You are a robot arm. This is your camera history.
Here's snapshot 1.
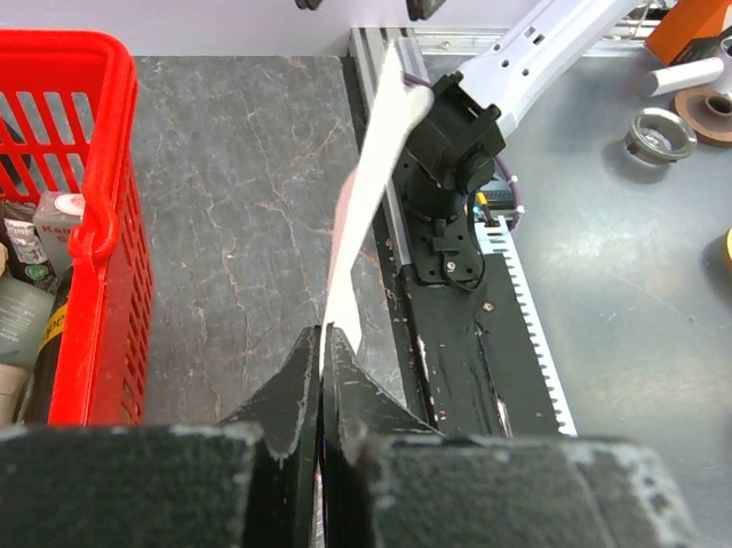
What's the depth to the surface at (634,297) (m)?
Approximately 0.540 metres.
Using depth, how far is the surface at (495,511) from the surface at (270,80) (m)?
Approximately 0.656 metres.
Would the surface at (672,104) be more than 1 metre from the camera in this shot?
No.
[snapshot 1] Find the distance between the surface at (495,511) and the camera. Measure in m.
Approximately 0.031 metres.
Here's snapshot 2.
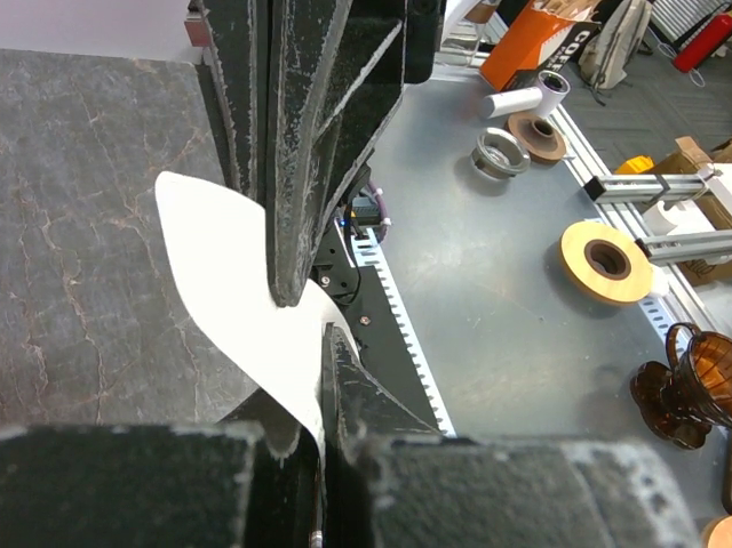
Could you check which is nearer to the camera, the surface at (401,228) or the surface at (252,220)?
The surface at (252,220).
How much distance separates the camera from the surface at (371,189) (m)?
Approximately 0.575 metres.
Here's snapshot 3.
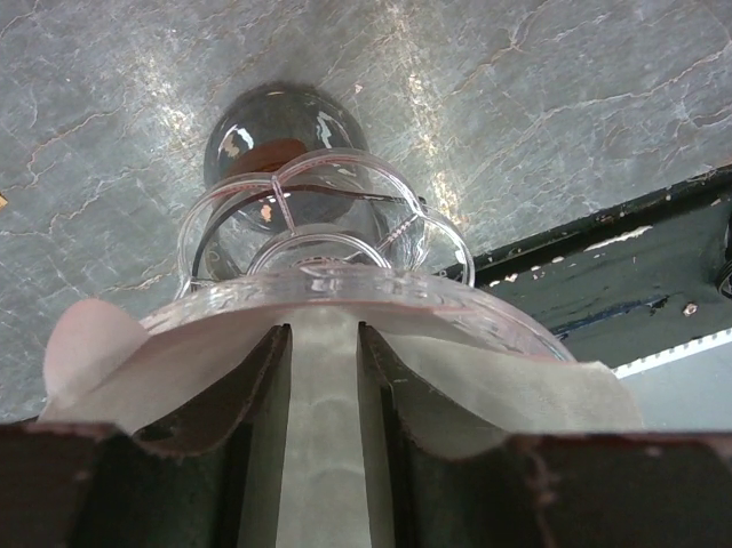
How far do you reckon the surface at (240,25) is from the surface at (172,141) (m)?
Approximately 0.068 metres.
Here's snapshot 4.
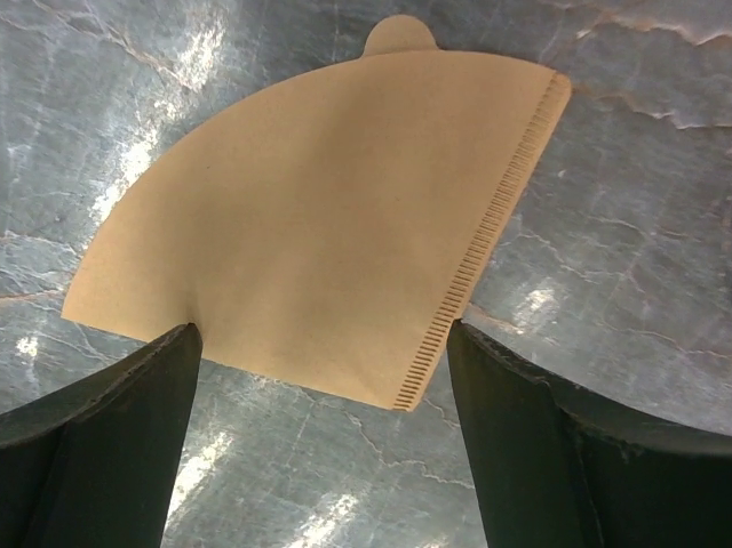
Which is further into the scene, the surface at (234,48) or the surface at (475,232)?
The surface at (475,232).
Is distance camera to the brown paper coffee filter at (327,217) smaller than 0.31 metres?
Yes.
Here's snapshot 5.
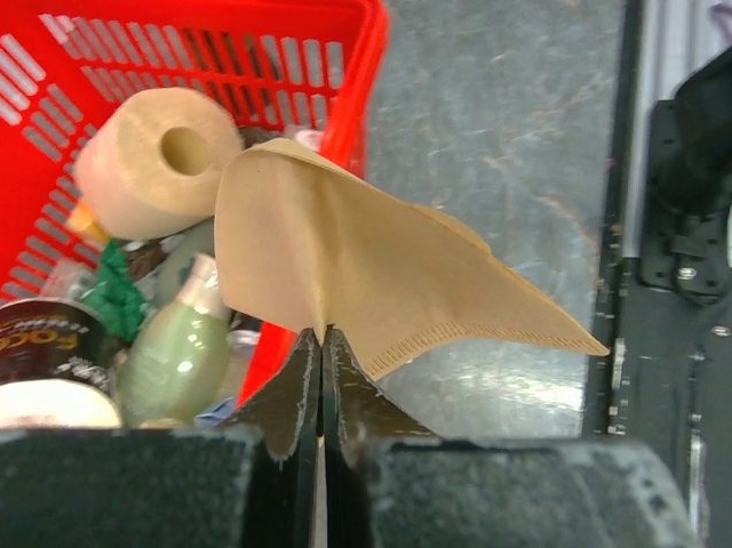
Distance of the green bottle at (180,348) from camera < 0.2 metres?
No.
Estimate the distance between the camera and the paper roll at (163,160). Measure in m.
Approximately 0.369 metres.
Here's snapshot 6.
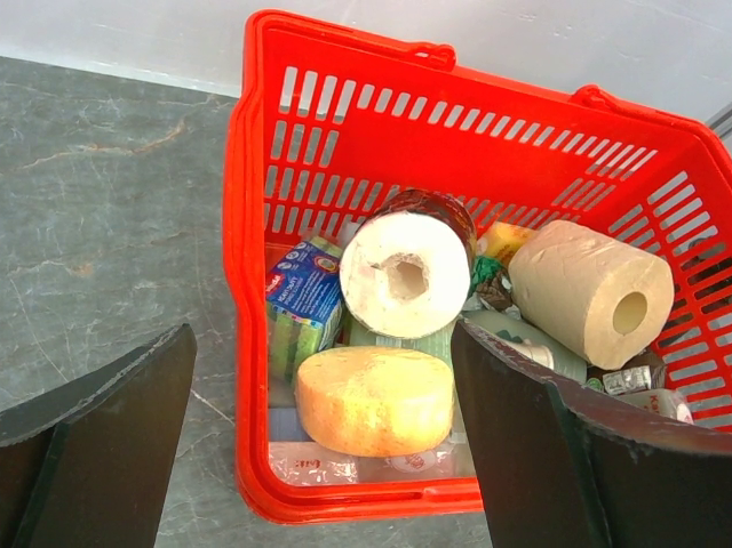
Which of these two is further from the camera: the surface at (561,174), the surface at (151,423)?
The surface at (561,174).
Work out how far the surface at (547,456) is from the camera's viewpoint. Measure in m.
Approximately 0.089 metres.
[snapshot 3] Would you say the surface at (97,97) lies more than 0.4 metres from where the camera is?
No.
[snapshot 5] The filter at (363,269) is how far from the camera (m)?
Approximately 0.143 metres.
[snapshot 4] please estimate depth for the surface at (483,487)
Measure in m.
Approximately 0.119 metres.
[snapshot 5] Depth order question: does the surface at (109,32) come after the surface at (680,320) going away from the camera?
No.
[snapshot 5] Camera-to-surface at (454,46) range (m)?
Approximately 0.577 metres.
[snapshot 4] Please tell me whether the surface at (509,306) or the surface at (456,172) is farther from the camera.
The surface at (509,306).
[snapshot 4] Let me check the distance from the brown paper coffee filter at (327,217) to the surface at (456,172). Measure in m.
Approximately 0.039 metres.
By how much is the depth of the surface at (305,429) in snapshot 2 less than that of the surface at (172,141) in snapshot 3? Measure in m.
0.177 metres.
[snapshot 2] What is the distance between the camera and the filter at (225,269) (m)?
Approximately 0.099 metres.
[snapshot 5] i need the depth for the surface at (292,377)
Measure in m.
Approximately 0.100 metres.
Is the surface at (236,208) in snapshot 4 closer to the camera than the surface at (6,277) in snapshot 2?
Yes.
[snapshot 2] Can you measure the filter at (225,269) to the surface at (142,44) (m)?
Approximately 0.611 metres.
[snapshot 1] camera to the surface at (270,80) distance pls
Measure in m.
Approximately 0.619 metres.
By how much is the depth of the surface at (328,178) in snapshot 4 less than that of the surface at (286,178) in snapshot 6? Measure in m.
0.344 metres.
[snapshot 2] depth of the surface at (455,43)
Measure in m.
Approximately 0.848 metres.
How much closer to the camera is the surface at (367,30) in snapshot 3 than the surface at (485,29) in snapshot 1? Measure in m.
0.475 metres.
